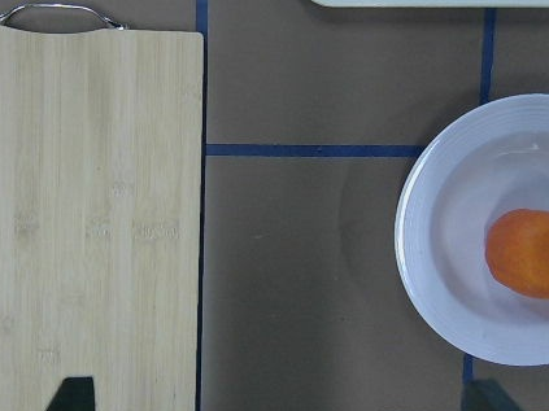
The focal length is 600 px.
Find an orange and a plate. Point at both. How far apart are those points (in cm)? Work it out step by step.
Orange: at (539, 252), depth: about 45.8 cm
Plate: at (531, 151), depth: about 49.9 cm
Difference across the image: about 8.1 cm
Depth difference = 49.9 - 45.8 = 4.1 cm
Total distance = sqrt(difference across the image^2 + depth difference^2) = sqrt(8.1^2 + 4.1^2) = 9.1 cm
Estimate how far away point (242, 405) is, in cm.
52.8
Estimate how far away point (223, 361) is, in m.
0.524
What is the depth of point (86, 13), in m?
0.491
